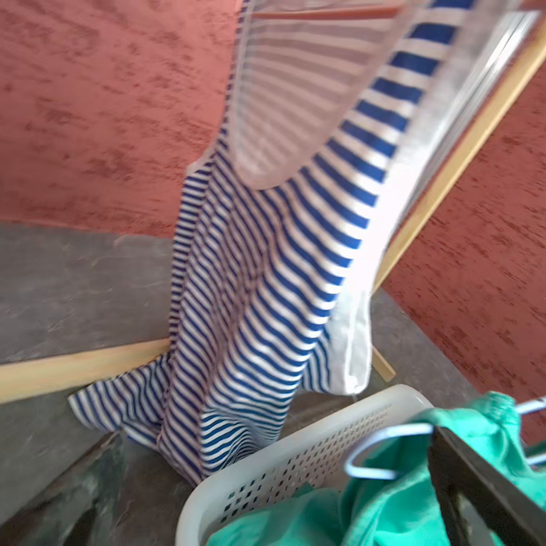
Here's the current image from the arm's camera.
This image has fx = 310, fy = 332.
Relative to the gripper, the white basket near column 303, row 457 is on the right.
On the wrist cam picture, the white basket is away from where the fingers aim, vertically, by 20.0 centimeters down.
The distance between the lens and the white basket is 30.0 centimeters.
